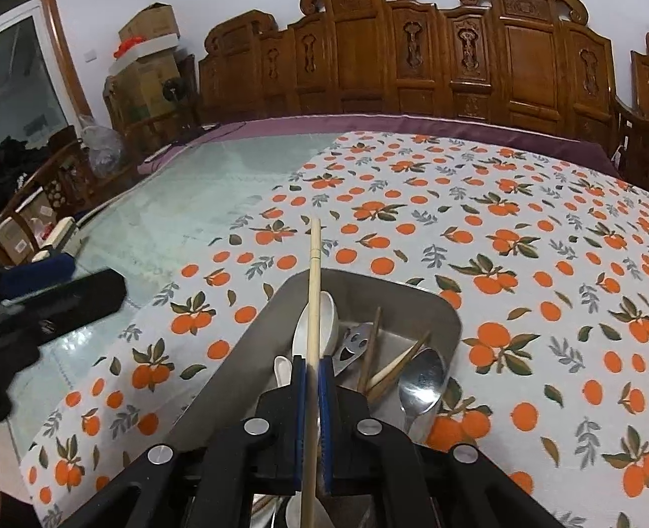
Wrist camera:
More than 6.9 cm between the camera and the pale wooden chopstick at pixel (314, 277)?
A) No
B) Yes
B)
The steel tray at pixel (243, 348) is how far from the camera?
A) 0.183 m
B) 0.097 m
A)
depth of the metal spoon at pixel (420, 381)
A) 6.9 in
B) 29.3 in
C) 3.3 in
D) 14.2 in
A)
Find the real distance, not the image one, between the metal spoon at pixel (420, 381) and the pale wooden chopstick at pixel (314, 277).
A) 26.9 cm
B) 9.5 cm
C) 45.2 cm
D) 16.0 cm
B)
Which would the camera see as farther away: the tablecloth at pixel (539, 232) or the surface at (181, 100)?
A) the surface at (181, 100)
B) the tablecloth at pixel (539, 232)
A)
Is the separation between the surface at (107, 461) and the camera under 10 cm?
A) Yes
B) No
B)
